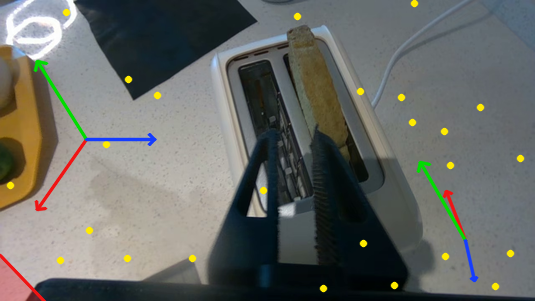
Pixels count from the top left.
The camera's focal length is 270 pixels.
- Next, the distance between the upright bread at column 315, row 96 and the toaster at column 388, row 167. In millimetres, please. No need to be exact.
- The vector from the upright bread at column 315, row 96 to the toaster at column 388, row 167 has a length of 85mm.
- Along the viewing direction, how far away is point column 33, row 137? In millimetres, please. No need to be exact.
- The camera is separated from point column 33, row 137 by 377mm.
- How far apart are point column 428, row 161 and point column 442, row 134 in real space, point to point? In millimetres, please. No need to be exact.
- The distance from point column 428, row 161 to point column 442, row 134 is 50mm.
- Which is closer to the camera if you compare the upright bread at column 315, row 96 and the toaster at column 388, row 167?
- Between the toaster at column 388, row 167 and the upright bread at column 315, row 96, the nearer to the camera turns out to be the upright bread.
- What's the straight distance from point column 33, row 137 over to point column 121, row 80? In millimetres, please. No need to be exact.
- The actual distance between point column 33, row 137 and point column 121, row 80 is close to 148mm.
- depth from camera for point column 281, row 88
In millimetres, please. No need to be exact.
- From the viewpoint of this photo, point column 281, row 88 is 225mm away.
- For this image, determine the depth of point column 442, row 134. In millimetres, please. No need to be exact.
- Seen from the camera, point column 442, row 134 lies at a depth of 375mm.
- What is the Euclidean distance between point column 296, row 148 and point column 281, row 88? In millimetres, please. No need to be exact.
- In the real scene, point column 296, row 148 and point column 281, row 88 are separated by 54mm, point to point.
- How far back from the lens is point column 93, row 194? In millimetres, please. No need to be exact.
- Point column 93, row 194 sits 374mm from the camera.
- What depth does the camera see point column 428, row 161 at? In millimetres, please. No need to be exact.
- From the look of it, point column 428, row 161 is 362mm from the camera.
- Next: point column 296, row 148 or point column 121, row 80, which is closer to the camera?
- Point column 296, row 148 and point column 121, row 80 differ in depth, and the closer of them is point column 296, row 148.
